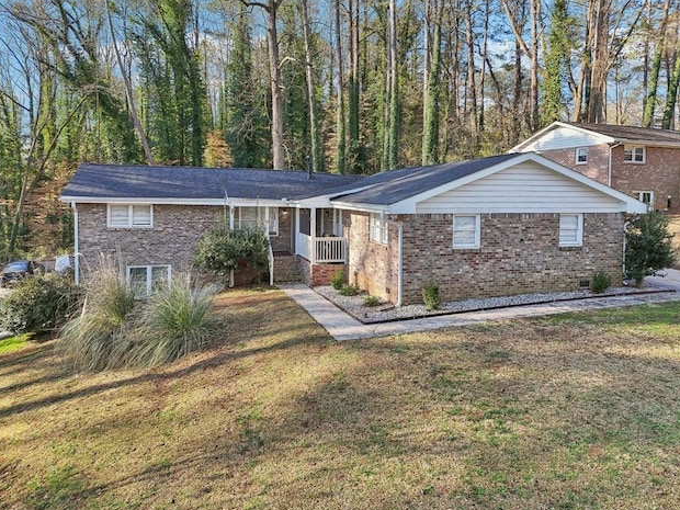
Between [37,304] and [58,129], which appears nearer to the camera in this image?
[37,304]

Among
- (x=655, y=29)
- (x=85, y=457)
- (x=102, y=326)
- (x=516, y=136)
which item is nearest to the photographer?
(x=85, y=457)

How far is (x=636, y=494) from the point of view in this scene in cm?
416

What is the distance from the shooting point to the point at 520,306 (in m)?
10.8

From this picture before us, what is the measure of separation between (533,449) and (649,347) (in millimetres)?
4107

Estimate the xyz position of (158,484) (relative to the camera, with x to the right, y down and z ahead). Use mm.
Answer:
(-1923, 2430, 5187)

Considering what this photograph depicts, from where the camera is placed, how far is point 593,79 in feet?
91.5

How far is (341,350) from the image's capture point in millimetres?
8181

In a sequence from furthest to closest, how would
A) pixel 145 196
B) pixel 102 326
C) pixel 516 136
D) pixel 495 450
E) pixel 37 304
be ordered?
pixel 516 136, pixel 145 196, pixel 37 304, pixel 102 326, pixel 495 450

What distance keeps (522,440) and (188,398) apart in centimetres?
474

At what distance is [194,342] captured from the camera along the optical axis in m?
9.36

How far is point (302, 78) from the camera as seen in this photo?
35042mm

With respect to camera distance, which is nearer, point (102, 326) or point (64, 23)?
point (102, 326)

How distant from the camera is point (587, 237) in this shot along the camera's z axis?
1194 cm

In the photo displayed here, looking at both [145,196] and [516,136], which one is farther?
[516,136]

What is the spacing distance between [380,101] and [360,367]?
27615mm

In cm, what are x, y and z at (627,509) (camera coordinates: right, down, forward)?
(235, 208, 397)

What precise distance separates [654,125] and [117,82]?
36530 millimetres

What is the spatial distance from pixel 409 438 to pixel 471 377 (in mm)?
1792

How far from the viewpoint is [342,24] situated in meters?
33.0

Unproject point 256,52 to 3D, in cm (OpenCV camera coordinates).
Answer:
(-560, -1355, 3246)

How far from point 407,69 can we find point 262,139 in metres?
11.4

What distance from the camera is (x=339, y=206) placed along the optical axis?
13.7 m
